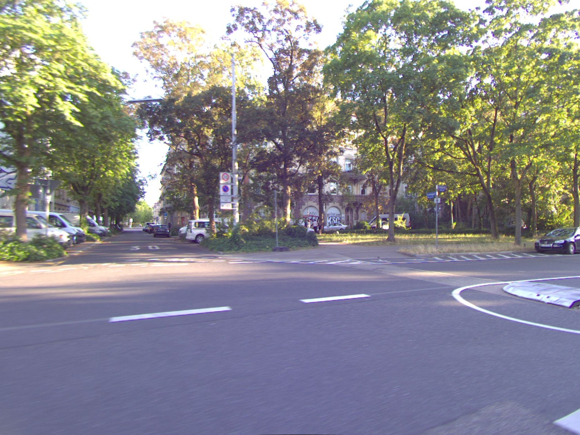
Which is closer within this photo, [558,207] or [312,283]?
[312,283]

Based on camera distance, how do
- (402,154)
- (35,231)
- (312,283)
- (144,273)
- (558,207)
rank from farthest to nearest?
(558,207), (402,154), (35,231), (144,273), (312,283)

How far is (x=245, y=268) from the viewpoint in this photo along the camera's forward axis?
39.6 ft

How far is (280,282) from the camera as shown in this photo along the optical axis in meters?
8.90

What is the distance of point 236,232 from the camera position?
1928cm

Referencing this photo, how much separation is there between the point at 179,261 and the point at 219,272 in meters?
3.87

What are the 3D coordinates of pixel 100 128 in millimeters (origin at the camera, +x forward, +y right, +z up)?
(15153, -7869, 3543)

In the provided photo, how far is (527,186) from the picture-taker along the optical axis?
2960 centimetres

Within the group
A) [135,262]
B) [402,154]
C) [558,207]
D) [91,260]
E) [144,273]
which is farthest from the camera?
[558,207]

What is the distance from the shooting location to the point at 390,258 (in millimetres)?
15774

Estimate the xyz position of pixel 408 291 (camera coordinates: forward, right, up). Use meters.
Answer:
(7.64, 2.58, -1.54)

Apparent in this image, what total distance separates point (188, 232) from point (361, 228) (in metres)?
18.3

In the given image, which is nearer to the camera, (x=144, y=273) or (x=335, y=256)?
(x=144, y=273)

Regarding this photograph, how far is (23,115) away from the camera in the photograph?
1496 cm

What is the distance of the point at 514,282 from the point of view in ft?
29.1

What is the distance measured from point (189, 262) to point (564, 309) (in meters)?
11.5

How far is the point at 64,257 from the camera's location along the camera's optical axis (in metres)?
16.2

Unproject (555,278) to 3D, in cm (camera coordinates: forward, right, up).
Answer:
(949, 726, -161)

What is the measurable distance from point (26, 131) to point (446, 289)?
15.9 metres

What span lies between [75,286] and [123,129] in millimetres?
10031

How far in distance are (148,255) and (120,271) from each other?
539 cm

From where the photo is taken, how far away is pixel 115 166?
118 ft

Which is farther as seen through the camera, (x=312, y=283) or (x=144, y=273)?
(x=144, y=273)
